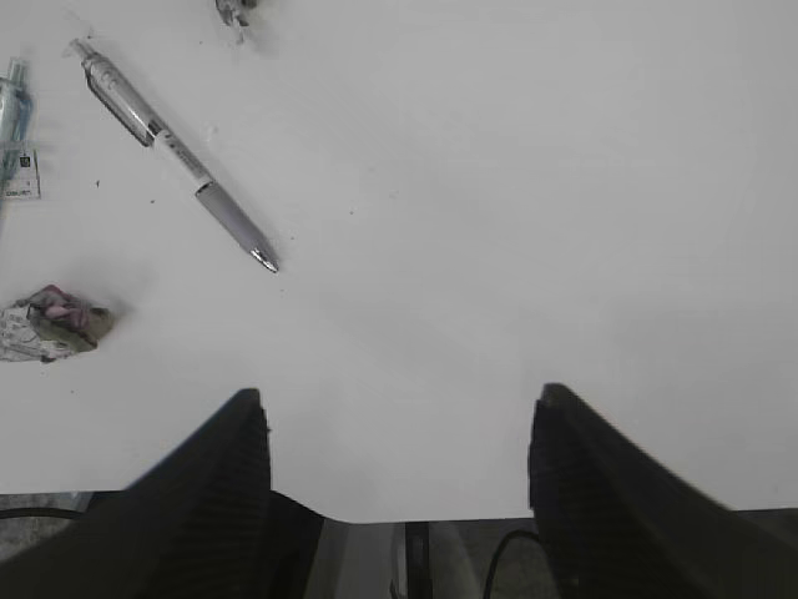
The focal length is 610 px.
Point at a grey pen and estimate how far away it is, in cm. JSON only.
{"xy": [109, 84], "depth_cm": 30.4}
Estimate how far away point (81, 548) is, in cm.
6.9
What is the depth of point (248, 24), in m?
0.294
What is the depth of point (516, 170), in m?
0.312
